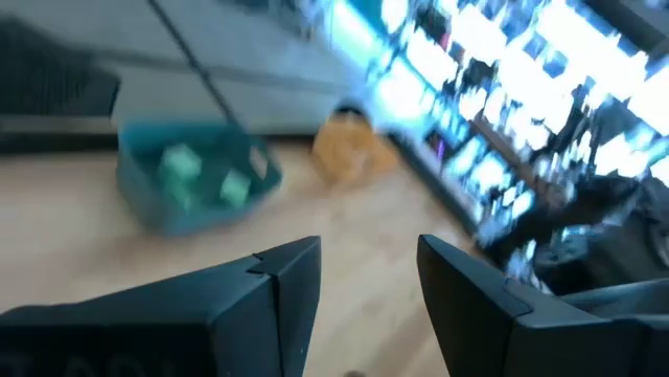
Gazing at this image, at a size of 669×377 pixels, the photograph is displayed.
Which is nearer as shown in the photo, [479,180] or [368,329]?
[368,329]

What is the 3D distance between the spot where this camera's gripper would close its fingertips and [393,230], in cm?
48.8

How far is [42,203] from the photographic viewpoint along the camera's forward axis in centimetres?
27.7

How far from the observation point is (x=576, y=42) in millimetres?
3529

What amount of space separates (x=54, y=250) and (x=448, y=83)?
4.528 metres

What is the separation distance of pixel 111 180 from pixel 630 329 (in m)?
0.386

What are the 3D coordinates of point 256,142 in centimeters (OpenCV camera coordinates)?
(-9.8, -5.9, 41.0)

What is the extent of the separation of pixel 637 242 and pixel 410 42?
4648 millimetres

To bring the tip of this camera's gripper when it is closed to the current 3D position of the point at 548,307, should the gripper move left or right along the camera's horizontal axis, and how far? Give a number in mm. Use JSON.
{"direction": "right", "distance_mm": 28}

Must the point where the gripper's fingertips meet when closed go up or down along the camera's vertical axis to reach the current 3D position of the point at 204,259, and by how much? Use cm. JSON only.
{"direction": "down", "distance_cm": 4.7}

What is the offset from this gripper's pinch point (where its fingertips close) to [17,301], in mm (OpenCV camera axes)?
(-228, 55, 118)

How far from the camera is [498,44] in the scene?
152.60 inches

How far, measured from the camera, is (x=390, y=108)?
12.717ft

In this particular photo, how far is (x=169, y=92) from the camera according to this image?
1.797 meters

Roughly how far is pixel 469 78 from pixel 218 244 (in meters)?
4.355

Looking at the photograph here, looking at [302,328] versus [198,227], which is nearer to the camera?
[302,328]

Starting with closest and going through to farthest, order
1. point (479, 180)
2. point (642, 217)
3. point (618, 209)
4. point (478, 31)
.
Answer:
point (642, 217), point (618, 209), point (479, 180), point (478, 31)

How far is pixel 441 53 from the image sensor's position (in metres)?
4.237

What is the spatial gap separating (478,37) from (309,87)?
2.348 metres

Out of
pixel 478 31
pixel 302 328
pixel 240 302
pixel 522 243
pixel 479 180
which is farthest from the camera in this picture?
pixel 478 31

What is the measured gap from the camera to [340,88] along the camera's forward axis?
3.385m

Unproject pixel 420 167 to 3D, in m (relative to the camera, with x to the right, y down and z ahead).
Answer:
(0.202, -0.061, 0.827)

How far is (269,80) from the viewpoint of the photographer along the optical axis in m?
2.587

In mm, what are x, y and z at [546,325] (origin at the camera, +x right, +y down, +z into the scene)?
(32, 21, 52)

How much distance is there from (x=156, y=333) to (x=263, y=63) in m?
2.934

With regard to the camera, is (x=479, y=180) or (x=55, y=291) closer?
(x=55, y=291)

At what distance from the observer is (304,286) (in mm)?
82
